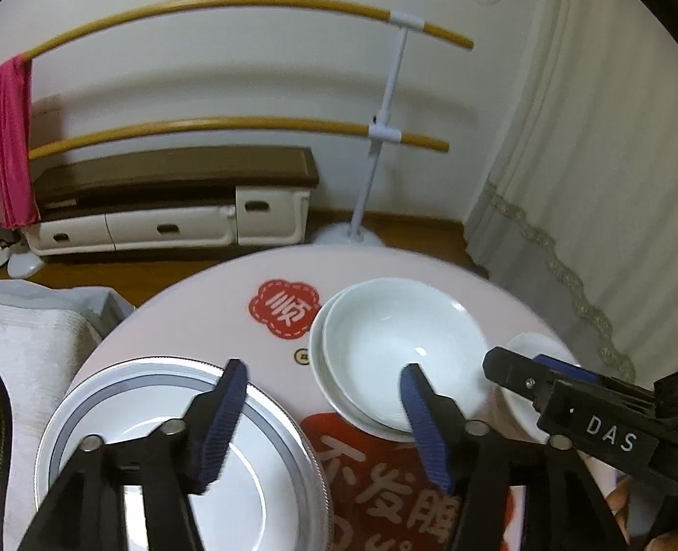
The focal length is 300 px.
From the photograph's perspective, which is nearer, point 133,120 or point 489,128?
point 133,120

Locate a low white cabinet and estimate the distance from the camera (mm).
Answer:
(165, 231), 1131 mm

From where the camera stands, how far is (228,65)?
3.247ft

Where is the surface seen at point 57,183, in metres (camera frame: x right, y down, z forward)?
(-1.312, -0.457, 0.983)

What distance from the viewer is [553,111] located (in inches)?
40.20

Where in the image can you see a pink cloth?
(13,143)

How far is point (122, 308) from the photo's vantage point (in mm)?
681

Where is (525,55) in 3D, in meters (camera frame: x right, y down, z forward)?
(0.977, -1.126, 1.091)

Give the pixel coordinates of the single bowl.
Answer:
[527,341]

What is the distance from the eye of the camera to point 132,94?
3.122ft

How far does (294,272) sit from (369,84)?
1.116m

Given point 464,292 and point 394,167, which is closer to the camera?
point 464,292

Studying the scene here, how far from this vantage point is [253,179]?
3.678 feet

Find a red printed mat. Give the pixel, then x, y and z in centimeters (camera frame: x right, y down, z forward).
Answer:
(385,495), at (4.3, 18.7, 21.9)

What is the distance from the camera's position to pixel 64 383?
0.409 m

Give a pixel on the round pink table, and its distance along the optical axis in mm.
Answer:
(204, 319), 315 mm

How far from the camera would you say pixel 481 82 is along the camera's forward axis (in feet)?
3.921

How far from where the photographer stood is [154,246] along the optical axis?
1136mm

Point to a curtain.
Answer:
[590, 167]

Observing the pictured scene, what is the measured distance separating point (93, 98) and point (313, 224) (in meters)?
1.258

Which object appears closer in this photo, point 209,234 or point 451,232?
point 209,234

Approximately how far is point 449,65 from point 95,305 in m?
1.606

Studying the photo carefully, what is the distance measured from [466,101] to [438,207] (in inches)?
24.07
